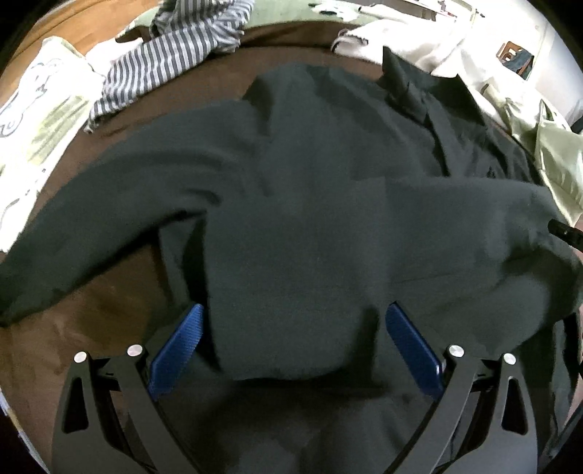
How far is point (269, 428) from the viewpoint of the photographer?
10.2cm

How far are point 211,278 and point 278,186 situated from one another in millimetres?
87

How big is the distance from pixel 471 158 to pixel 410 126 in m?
0.093

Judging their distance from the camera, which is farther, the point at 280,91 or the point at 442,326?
the point at 280,91

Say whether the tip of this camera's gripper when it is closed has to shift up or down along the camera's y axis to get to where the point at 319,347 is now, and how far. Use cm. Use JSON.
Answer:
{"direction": "down", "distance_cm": 2.1}

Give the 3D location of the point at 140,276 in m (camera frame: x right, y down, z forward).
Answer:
(-0.122, 0.029, 0.148)

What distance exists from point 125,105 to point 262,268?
0.459 m

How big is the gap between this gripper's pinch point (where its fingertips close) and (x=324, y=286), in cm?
2.4

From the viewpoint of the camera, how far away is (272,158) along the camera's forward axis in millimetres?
180

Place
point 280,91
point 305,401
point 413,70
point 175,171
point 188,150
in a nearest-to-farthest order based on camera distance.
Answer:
1. point 305,401
2. point 175,171
3. point 188,150
4. point 280,91
5. point 413,70

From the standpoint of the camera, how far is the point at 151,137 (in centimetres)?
20.1

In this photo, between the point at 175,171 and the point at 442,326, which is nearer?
the point at 442,326

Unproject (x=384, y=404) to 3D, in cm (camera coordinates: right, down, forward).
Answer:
(5.6, 10.0, 10.0)

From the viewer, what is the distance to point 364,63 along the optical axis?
0.345 metres

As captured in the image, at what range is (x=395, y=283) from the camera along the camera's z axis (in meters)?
0.135

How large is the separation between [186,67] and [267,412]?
1.812 ft

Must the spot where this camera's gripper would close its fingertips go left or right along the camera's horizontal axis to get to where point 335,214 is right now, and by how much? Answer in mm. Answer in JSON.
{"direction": "right", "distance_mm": 24}

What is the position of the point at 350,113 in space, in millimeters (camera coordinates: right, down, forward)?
(65, -141, 213)

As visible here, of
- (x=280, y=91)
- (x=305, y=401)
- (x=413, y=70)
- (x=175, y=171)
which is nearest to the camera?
(x=305, y=401)

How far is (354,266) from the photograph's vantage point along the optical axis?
0.118 m

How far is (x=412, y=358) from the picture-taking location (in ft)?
0.255

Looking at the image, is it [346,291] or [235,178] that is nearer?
[346,291]

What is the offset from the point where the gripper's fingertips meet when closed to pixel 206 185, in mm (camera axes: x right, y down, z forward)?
(-63, -75, 22)

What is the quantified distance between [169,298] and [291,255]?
0.097 metres

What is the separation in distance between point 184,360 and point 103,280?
0.137m

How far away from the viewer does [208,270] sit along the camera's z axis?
0.115 m

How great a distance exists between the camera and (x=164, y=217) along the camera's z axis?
5.27 inches
